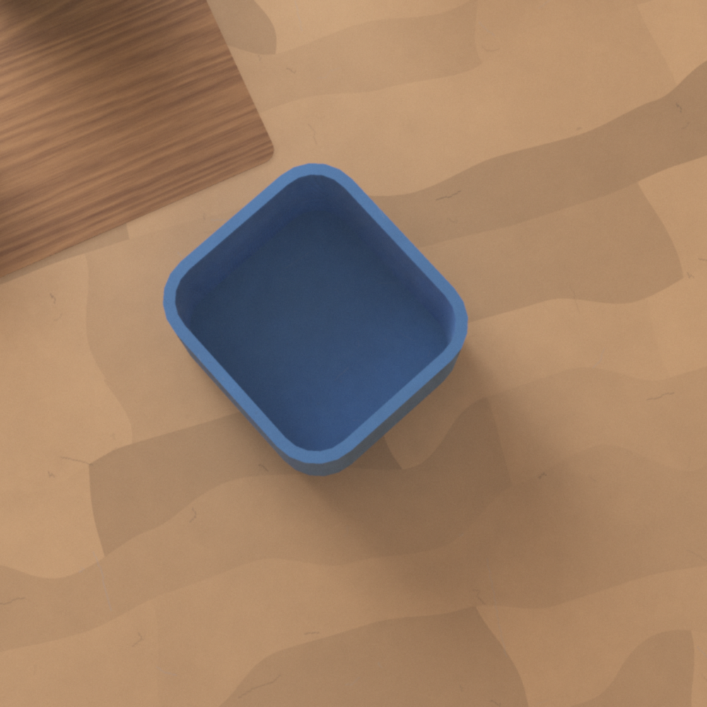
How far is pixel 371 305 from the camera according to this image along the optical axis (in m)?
0.819

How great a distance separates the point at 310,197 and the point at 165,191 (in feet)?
0.300

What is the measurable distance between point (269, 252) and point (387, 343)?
8.6cm

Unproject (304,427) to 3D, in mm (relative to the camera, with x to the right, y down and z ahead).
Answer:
(-28, 42, 807)

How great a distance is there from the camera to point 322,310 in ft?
2.685

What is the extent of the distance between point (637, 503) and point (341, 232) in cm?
22.7

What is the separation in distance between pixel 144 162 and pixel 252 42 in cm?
9.7

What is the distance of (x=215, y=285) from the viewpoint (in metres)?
0.820

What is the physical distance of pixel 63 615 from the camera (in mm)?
792

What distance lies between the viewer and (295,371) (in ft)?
2.665

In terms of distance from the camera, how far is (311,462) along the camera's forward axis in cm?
73.4

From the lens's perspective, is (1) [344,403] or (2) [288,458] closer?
(2) [288,458]

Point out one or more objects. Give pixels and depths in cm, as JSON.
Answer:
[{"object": "bin", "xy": [317, 318], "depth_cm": 81.8}]

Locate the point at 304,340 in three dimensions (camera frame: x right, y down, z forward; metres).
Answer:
(-0.028, -0.007, 0.816)

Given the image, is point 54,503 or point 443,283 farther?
point 54,503

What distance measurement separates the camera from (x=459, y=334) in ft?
2.444

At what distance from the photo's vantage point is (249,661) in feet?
2.584
